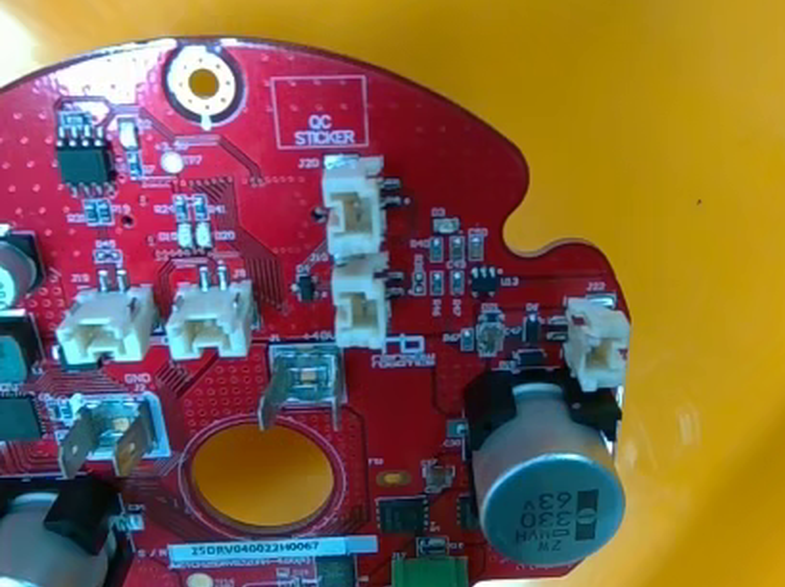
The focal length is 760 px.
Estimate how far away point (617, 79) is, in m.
0.122
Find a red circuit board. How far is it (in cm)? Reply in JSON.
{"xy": [258, 192], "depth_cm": 8.9}
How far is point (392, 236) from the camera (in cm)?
9.3
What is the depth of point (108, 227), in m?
0.089
